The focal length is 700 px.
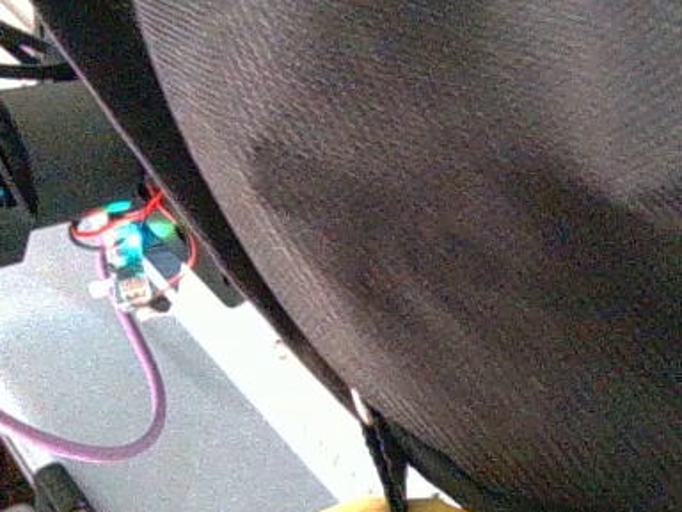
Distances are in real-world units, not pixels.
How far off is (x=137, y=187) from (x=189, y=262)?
1.69 inches

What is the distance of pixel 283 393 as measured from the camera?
1.079 feet

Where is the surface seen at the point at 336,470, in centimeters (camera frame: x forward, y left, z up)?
(31.3, 0.2, -9.7)

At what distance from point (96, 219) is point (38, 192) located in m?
0.052

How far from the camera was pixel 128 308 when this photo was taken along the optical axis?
35.0 centimetres

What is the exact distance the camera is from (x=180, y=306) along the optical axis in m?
0.382

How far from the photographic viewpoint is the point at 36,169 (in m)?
0.298

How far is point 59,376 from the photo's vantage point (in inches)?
23.25

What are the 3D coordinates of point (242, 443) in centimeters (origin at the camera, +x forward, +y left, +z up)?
(37.7, 5.3, -10.1)

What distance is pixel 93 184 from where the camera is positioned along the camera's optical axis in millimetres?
317

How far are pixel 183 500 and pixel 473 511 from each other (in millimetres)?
417

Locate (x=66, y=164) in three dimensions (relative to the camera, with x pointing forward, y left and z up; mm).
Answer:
(307, 116, 38)

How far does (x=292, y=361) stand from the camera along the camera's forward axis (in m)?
0.315

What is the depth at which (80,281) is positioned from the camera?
1.588ft

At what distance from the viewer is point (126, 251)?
0.359 meters
